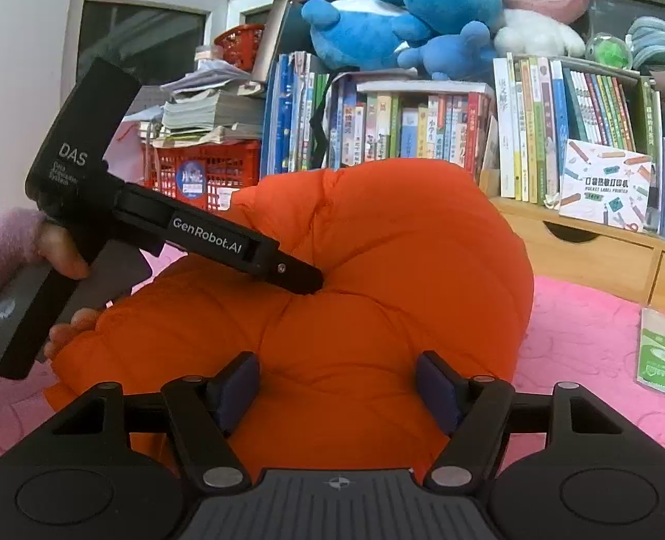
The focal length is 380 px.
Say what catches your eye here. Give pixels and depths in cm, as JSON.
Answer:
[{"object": "wooden drawers", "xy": [642, 262], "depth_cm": 35.0}, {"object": "red crate", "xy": [206, 174], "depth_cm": 68.9}]

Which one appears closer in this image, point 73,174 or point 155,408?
point 155,408

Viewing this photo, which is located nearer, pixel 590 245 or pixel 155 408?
pixel 155 408

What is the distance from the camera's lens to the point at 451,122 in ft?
1.61

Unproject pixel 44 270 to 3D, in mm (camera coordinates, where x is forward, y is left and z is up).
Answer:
(160, 147, 0)

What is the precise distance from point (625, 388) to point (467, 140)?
1.141 ft

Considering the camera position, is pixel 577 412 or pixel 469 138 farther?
pixel 469 138

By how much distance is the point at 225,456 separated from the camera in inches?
2.42

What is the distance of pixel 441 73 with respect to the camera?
1.574 ft

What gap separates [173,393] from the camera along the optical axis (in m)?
0.09

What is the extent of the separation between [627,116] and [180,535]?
0.57 m

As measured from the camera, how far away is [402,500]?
1.96 inches

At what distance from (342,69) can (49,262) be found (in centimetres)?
52.2

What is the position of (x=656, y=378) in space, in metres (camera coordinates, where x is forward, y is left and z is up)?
(0.226, -0.265, -0.089)

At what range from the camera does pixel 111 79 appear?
0.494 feet

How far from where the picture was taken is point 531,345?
292 millimetres

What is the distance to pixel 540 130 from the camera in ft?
1.47

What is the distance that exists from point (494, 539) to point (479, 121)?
1.594ft
